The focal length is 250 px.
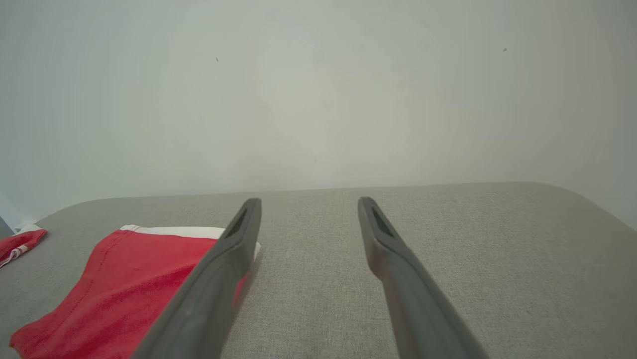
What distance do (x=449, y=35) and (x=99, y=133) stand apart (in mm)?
842

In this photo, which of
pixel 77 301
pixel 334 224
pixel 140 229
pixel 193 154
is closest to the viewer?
pixel 77 301

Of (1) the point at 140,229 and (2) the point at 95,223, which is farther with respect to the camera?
(2) the point at 95,223

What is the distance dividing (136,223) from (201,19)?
0.40 metres

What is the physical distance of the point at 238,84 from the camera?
0.52 meters

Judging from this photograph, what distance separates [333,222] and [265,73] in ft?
1.13

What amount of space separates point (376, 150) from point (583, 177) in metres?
0.44

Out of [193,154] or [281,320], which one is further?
[193,154]

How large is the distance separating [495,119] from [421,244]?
35.5 centimetres

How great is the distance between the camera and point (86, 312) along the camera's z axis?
0.19m

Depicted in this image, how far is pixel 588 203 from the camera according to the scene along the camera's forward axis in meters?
0.34

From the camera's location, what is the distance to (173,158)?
2.047ft

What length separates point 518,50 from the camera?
41.5 cm

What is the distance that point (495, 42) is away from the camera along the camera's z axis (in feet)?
1.36

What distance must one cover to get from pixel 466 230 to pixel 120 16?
74.0 centimetres

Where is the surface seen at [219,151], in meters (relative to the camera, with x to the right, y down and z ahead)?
(-0.238, -0.066, 0.595)

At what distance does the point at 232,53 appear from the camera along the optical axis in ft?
1.61

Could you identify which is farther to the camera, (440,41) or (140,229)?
(440,41)

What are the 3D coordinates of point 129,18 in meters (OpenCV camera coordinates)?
(-0.389, -0.333, 0.486)

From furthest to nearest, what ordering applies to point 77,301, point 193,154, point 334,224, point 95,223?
point 193,154
point 95,223
point 334,224
point 77,301

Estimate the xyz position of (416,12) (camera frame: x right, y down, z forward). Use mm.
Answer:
(172, -288, 416)

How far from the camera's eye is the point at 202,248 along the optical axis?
9.57 inches

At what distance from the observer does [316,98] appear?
50.7cm
